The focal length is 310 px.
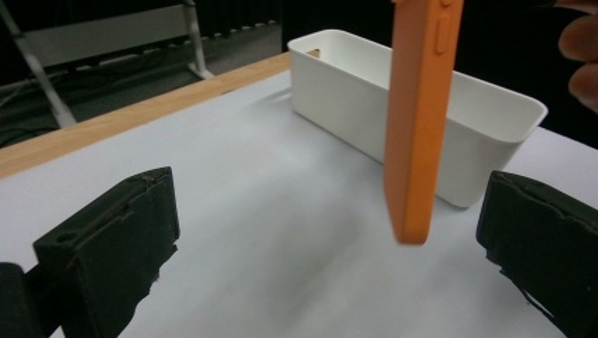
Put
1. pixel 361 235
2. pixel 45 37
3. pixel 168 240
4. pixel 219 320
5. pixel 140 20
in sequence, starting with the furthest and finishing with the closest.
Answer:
pixel 140 20 → pixel 45 37 → pixel 361 235 → pixel 219 320 → pixel 168 240

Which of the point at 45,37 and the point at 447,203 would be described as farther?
the point at 45,37

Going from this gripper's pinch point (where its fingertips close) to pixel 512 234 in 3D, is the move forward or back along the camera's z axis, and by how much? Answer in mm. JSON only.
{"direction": "back", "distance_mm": 36}

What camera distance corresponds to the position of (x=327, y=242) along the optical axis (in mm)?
280

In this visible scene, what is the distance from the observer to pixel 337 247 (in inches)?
10.91

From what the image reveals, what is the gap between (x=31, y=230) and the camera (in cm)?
27.7

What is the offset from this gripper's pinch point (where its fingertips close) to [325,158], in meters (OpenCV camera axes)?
(0.021, -0.021, 0.253)

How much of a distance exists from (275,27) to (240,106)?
7.804ft

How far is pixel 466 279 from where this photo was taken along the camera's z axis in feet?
0.847

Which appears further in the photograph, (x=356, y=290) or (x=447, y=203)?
(x=447, y=203)

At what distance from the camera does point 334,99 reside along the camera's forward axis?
0.359m

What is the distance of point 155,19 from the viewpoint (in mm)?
1548

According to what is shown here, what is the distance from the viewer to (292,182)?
1.102ft

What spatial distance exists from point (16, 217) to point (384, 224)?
0.350 m

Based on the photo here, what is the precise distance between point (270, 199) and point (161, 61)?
2.019m

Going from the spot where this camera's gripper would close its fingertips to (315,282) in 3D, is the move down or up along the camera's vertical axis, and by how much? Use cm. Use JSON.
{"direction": "down", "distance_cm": 8.6}

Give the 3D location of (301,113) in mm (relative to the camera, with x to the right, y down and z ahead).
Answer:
(3, -78, 423)

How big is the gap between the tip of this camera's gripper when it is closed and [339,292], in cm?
16.3

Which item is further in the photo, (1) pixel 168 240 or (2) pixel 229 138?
(2) pixel 229 138

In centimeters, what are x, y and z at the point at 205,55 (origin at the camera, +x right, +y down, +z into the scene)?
(-64.0, -77.8, 208.1)

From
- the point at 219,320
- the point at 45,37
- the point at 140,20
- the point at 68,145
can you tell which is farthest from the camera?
the point at 140,20

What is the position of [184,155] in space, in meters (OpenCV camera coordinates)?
(-0.136, -0.016, 0.361)

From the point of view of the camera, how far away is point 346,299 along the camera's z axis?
9.53 inches

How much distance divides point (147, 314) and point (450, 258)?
255mm

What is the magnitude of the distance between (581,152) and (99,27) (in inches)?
69.53

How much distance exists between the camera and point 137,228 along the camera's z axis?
70mm

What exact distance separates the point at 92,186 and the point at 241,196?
6.23 inches
